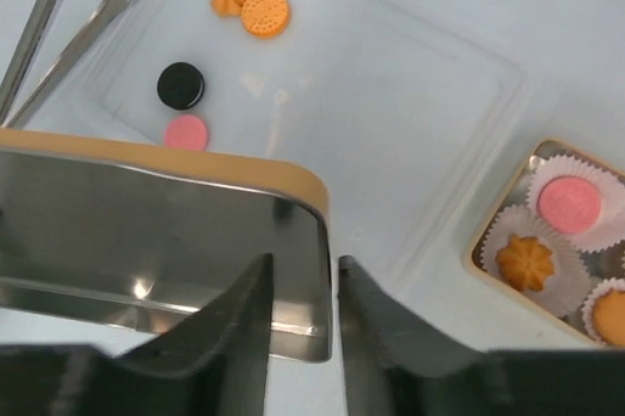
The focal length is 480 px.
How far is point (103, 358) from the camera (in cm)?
3.6
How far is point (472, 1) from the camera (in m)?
0.42
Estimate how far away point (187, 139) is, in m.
0.45
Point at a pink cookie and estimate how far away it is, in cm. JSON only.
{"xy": [568, 201], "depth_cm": 37.0}
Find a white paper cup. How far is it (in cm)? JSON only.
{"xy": [563, 292], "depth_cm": 35.5}
